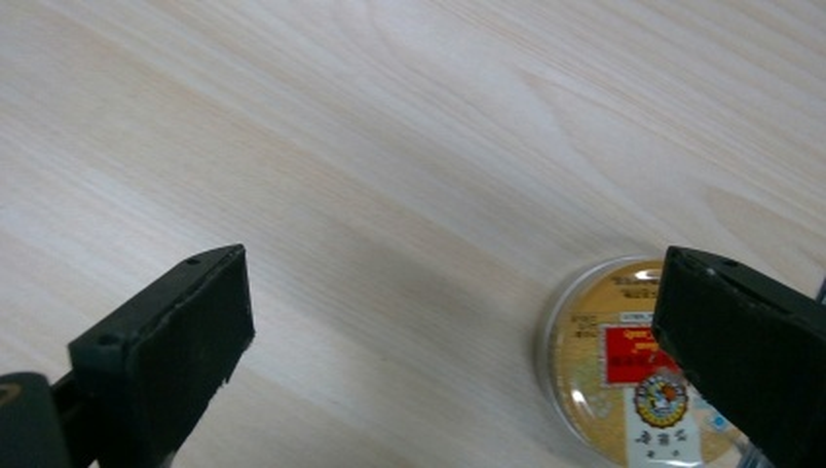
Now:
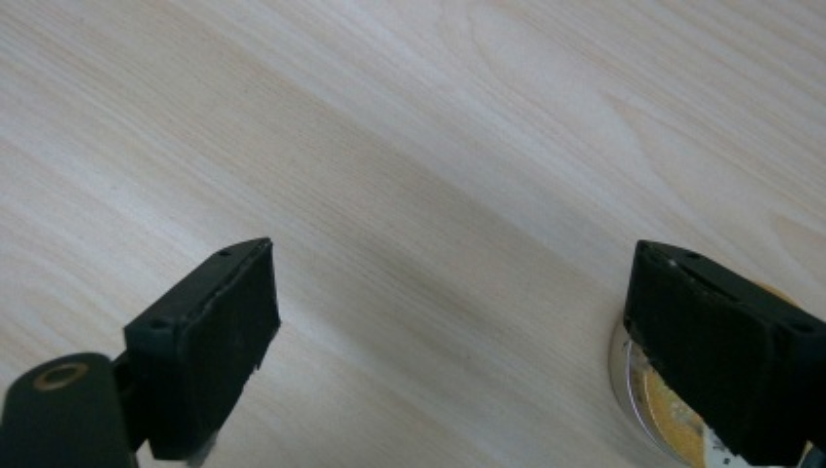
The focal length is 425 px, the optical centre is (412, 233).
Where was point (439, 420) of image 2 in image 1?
[356, 427]
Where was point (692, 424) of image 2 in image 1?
[611, 417]
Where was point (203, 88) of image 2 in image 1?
[88, 96]
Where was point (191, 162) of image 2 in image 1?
[81, 175]
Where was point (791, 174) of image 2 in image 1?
[723, 141]
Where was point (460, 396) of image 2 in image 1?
[377, 401]
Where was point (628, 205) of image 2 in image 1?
[547, 187]
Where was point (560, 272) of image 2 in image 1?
[477, 263]
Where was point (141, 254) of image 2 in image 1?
[33, 275]
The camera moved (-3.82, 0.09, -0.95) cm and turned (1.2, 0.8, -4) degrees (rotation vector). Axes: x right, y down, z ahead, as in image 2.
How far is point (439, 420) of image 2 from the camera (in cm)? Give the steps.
Same point in image 1: (356, 427)
Lens distortion: small
Without the rotation = (356, 427) rotated by (-1.2, -0.8, 4) degrees = (335, 434)
Parallax in x = 335 - 439 = -104 px
Pixels from centre = 335 - 412 = -77 px
Depth = (focal length * move right - pixels from centre * move ahead) / parallax = (425 * (-3.82) - (-77) * (-0.95)) / (-104) = (-1623.5 - 73.15) / (-104) = -1696.65 / (-104) = 16.3 cm
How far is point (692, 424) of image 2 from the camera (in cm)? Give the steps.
Same point in image 1: (611, 417)
Lens distortion: small
Without the rotation = (611, 417) rotated by (-1.2, -0.8, 4) degrees = (592, 440)
Parallax in x = 592 - 692 = -100 px
Pixels from centre = 592 - 412 = 180 px
Depth = (focal length * move right - pixels from centre * move ahead) / parallax = (425 * (-3.82) - 180 * (-0.95)) / (-100) = (-1623.5 - (-171)) / (-100) = -1452.5 / (-100) = 14.5 cm
